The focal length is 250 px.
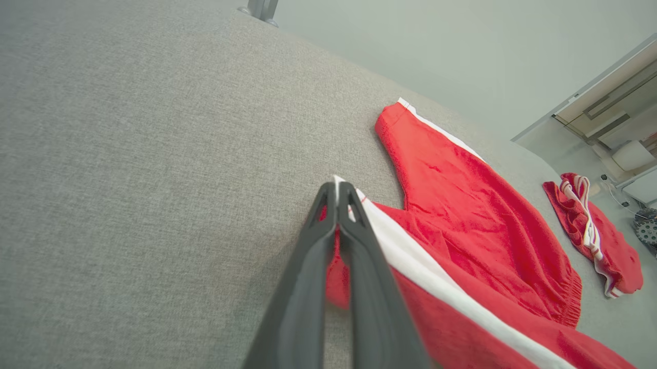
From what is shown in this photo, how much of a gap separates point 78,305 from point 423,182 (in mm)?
265

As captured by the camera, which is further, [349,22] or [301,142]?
[349,22]

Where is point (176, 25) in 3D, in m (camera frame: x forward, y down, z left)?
(0.244, -0.152, 0.154)

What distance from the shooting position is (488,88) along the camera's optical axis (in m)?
0.74

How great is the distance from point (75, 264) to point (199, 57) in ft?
0.62

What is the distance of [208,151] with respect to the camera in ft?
0.59

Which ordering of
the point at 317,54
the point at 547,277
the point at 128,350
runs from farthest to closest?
the point at 317,54, the point at 547,277, the point at 128,350

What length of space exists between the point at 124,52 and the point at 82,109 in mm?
70

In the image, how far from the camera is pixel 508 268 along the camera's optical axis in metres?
0.24

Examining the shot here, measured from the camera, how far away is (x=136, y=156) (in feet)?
0.51

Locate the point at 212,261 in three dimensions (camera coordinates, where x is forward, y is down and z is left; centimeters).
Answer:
(14.6, 5.0, 6.9)

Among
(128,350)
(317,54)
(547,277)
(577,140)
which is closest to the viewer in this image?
(128,350)

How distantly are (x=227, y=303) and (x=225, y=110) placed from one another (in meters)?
0.14

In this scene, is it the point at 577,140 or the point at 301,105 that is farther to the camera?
the point at 577,140

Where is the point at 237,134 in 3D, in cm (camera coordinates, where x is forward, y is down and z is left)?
(19.7, -3.3, 7.2)

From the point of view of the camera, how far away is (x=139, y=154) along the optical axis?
15.8 centimetres

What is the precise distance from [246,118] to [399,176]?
0.500ft

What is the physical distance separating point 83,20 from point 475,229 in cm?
41.5

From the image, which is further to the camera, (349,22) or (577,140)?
(577,140)

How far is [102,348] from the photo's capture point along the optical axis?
11.2 centimetres

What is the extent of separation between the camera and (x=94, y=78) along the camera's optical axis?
173 millimetres

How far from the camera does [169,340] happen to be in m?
0.12

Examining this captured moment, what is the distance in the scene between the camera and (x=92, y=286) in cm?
11.9
